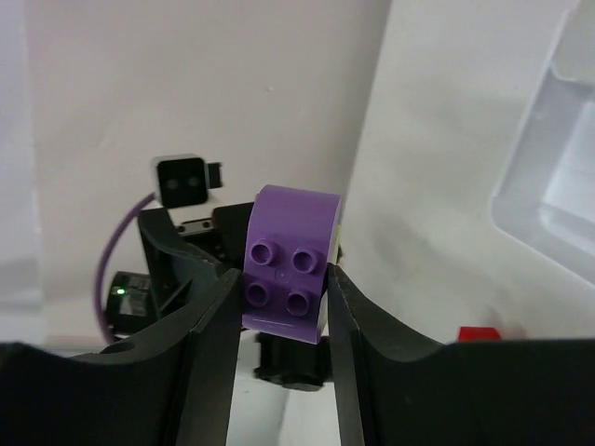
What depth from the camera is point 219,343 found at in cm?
9.7

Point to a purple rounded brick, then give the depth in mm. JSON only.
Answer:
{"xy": [288, 270], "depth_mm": 135}

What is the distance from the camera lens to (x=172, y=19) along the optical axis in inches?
22.86

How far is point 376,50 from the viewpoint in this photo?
0.652 m

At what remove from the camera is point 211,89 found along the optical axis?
0.632m

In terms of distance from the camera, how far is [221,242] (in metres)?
0.289

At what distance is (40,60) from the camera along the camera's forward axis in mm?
570

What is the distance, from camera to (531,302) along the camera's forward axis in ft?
0.859

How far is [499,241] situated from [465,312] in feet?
0.244

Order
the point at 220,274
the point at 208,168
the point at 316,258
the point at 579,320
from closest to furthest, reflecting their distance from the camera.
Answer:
1. the point at 316,258
2. the point at 220,274
3. the point at 579,320
4. the point at 208,168

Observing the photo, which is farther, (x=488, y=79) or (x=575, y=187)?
(x=488, y=79)

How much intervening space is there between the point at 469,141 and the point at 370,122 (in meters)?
0.272

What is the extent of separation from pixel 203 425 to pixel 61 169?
2.265 ft

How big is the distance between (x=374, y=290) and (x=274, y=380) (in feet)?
0.599

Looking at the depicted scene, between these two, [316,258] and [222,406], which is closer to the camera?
[222,406]

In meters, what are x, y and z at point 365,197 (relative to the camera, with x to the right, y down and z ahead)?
(0.109, -0.040, 0.591)

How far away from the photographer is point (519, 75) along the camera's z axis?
0.972 feet

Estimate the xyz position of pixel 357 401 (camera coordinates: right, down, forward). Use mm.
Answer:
(11, 33, 66)
